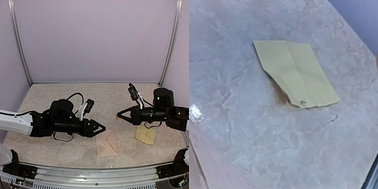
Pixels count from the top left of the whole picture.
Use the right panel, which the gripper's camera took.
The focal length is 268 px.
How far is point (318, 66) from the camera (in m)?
0.433
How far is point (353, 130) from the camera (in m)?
0.421
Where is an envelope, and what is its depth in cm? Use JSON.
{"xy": [296, 74], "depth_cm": 38.9}
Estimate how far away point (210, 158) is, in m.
0.254
